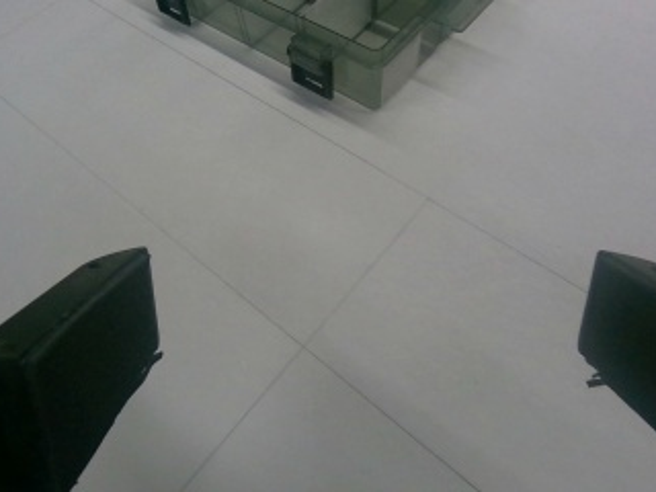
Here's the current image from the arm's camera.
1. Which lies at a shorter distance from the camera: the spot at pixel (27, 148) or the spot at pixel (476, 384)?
The spot at pixel (476, 384).
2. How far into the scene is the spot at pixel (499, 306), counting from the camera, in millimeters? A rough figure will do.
192 millimetres.
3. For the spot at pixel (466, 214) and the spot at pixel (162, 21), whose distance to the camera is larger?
The spot at pixel (162, 21).
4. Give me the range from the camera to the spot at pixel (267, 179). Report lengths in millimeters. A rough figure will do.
230 millimetres.
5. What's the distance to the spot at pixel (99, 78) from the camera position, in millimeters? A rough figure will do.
275 millimetres.
